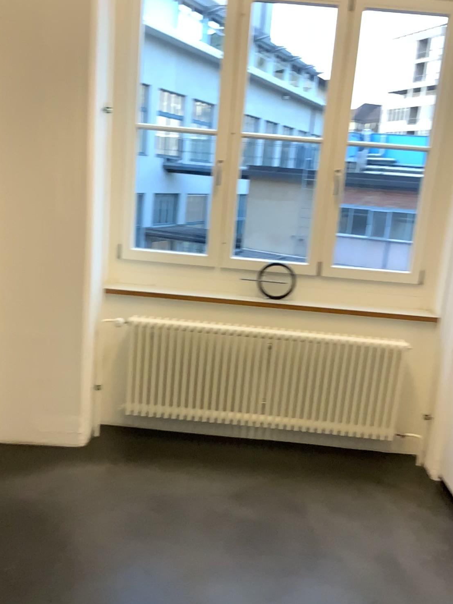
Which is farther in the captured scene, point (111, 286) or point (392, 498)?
point (111, 286)

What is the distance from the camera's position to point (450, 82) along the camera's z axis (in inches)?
150

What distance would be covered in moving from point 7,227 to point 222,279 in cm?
132

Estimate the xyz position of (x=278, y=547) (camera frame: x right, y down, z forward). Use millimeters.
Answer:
(230, 1093, 2883)

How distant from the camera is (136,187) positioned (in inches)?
158

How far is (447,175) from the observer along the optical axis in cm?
387

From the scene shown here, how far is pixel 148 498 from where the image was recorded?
3217mm

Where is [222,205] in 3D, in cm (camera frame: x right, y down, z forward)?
(-2, -58, 397)

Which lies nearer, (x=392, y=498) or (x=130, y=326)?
(x=392, y=498)

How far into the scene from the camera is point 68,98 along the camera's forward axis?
3366 mm

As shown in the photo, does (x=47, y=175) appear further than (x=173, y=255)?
No

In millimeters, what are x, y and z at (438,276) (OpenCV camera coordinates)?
(1229, -145, 3823)

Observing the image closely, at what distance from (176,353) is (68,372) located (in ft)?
2.07

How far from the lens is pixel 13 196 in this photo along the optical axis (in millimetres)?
3453

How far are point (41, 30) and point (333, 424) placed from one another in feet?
8.75

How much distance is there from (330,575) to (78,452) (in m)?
1.63

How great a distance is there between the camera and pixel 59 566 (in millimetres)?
2596

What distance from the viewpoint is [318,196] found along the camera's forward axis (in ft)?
12.8

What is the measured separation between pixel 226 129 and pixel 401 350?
1.66 m

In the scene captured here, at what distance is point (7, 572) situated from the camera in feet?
8.29

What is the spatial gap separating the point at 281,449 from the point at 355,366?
68 cm
